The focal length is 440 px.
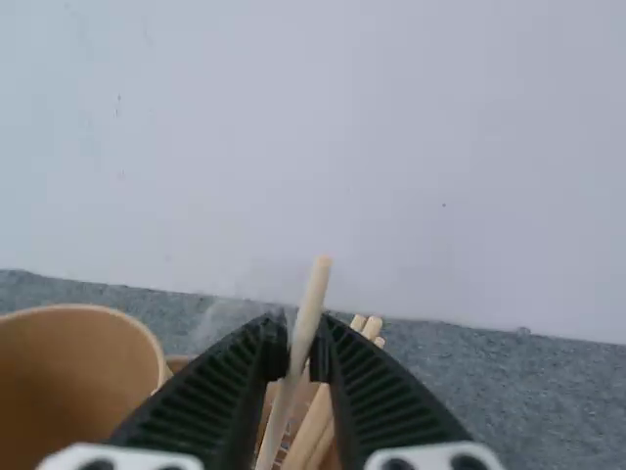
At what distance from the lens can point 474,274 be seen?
41.5 cm

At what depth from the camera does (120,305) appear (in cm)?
43.2

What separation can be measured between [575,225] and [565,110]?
10.4 centimetres

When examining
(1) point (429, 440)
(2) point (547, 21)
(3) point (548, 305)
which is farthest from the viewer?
(3) point (548, 305)

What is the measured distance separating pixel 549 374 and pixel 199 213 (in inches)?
13.22

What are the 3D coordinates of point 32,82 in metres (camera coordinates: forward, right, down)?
(0.354, -0.219, -0.119)

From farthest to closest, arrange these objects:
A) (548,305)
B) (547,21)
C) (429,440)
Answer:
(548,305), (547,21), (429,440)

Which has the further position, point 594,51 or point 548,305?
point 548,305

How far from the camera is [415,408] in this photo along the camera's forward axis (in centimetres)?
8.7

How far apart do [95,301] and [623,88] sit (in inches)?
18.83

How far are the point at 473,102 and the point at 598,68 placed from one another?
8.3 centimetres

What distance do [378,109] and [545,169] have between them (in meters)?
0.142

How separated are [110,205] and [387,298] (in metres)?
0.280

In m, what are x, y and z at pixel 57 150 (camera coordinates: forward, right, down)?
(0.387, -0.218, -0.072)

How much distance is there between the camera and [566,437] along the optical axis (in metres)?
0.329

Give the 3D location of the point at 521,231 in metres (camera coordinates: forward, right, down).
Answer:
(0.385, 0.184, -0.001)

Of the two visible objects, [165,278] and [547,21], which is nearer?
[547,21]

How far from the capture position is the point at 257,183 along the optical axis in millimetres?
385

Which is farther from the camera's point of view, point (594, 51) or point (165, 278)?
point (165, 278)

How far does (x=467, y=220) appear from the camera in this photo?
38.5cm

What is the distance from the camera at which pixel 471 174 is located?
36.1 centimetres

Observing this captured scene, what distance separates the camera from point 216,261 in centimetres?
44.0

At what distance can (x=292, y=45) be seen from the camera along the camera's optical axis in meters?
0.305
